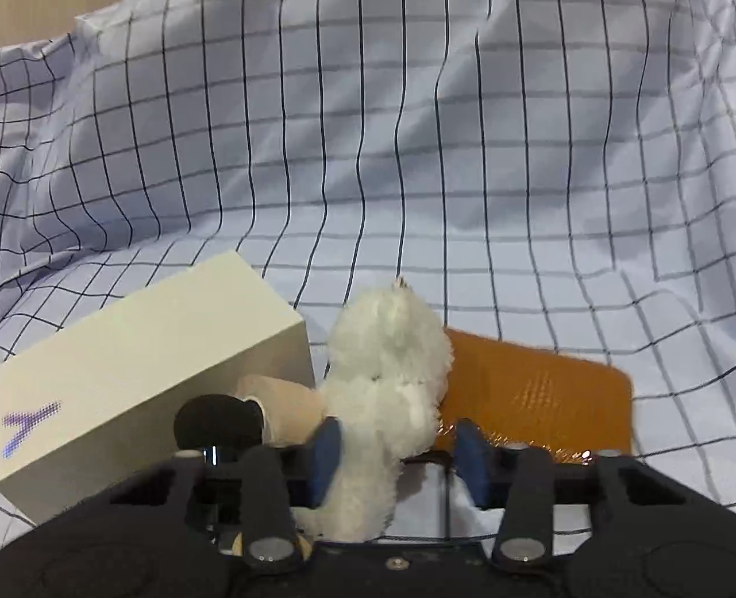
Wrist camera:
foreground pick, the flat orange textured case near (550, 397) vs point (222, 71)	the flat orange textured case near (550, 397)
camera range to the beige tape roll near (280, 409)	176mm
camera range to the fluffy white plush toy near (389, 379)	164mm
point (621, 253) depth from viewpoint	298mm
farthest of point (367, 5) and point (73, 407)	point (367, 5)
